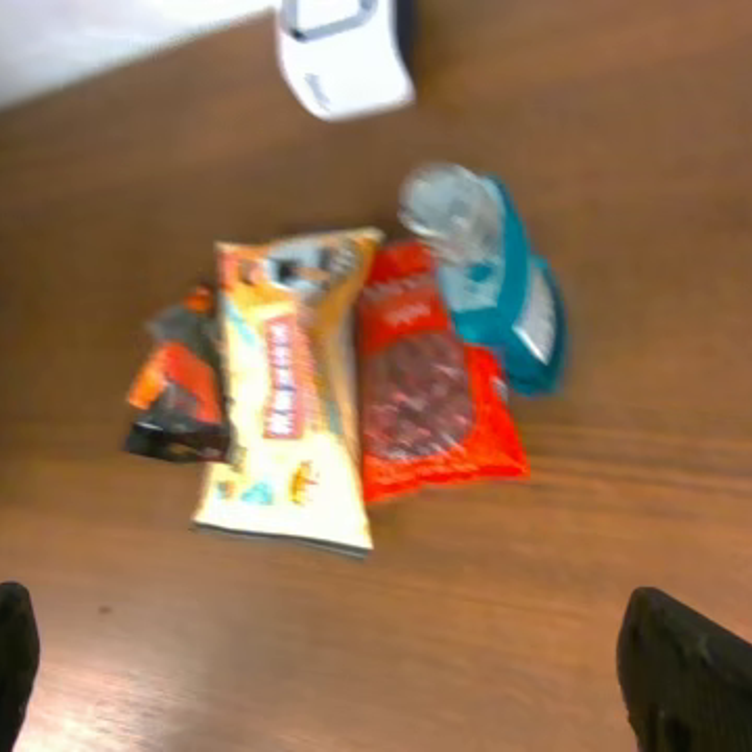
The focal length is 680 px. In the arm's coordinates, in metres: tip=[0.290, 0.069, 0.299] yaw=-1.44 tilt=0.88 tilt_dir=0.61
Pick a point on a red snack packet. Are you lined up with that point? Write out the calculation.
Red snack packet: pixel (439, 427)
Going straight down, the gripper lands at: (614, 611)
Error right in the picture ≈ -0.079 m
Error up in the picture ≈ 0.101 m
Picture right, in the arm's axes = (cos(yaw), sin(yaw)) = (cos(-1.44), sin(-1.44)) = (0.130, -0.991)
Picture up, in the arm's axes = (-sin(yaw), cos(yaw)) = (0.991, 0.130)
Move = error right × picture right + error up × picture up = -0.079 × (0.130, -0.991) + 0.101 × (0.991, 0.130) = (0.090, 0.091) m
New position = tip + move = (0.290, 0.069) + (0.090, 0.091) = (0.380, 0.160) m
Length of the move = √(0.090² + 0.091²) = 0.128 m
Lined up (within 0.02 m)? 0.128 ≥ 0.02, so no
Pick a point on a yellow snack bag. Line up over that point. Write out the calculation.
Yellow snack bag: pixel (285, 489)
Going straight down, the gripper lands at: (614, 611)
Error right in the picture ≈ -0.187 m
Error up in the picture ≈ 0.073 m
Picture right, in the arm's axes = (cos(yaw), sin(yaw)) = (cos(-1.44), sin(-1.44)) = (0.130, -0.991)
Picture up, in the arm's axes = (-sin(yaw), cos(yaw)) = (0.991, 0.130)
Move = error right × picture right + error up × picture up = -0.187 × (0.130, -0.991) + 0.073 × (0.991, 0.130) = (0.048, 0.195) m
New position = tip + move = (0.290, 0.069) + (0.048, 0.195) = (0.338, 0.264) m
Length of the move = √(0.048² + 0.195²) = 0.201 m
Lined up already (within 0.02 m)? 0.201 ≥ 0.02, so no
